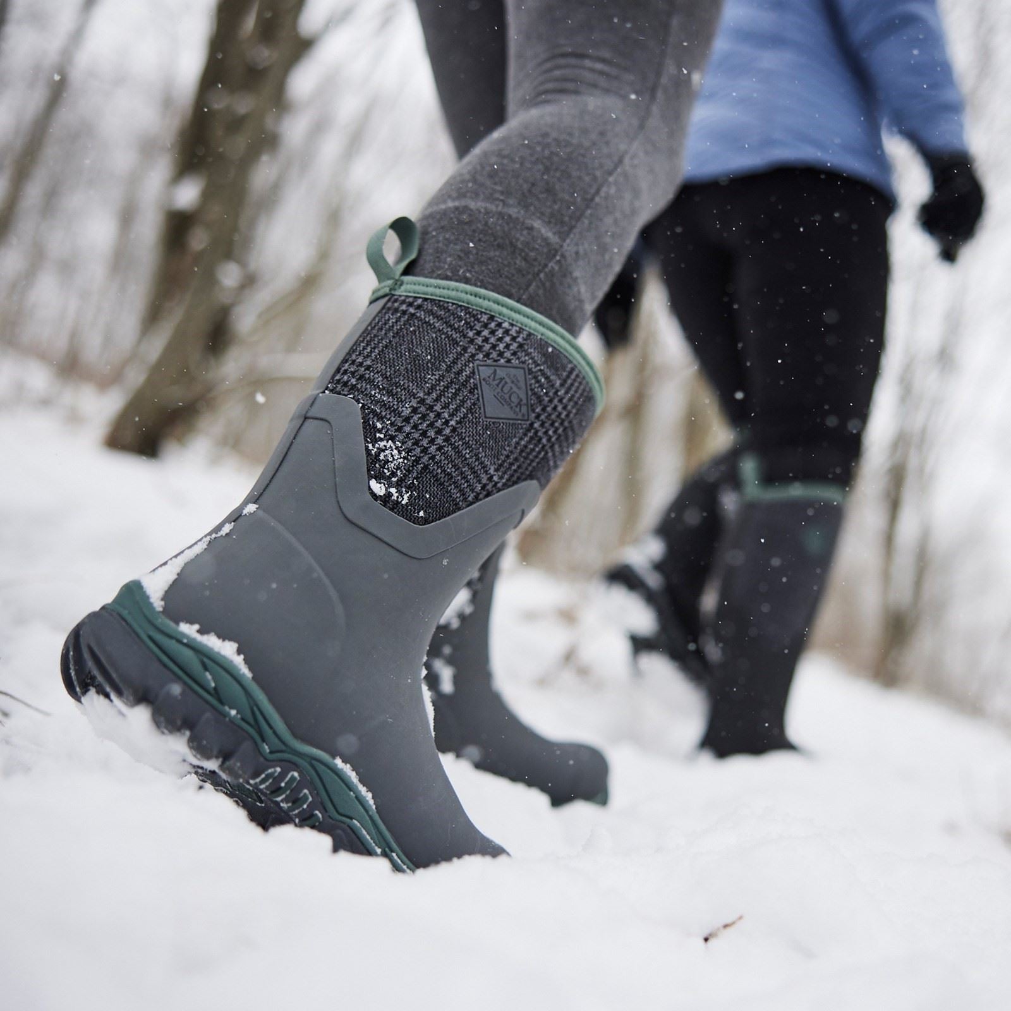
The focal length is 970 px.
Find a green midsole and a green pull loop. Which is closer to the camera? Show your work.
Green midsole: pixel (254, 717), depth ≈ 47.8 cm
Green pull loop: pixel (405, 249), depth ≈ 55.4 cm
Depths: 47.8 < 55.4
Closer: green midsole
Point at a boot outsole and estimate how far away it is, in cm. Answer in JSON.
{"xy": [220, 724], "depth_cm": 46.7}
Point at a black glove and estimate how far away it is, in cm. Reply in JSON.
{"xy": [951, 203], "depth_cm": 92.5}
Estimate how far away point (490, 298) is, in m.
0.533
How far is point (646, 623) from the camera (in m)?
1.169
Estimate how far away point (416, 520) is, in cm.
52.2
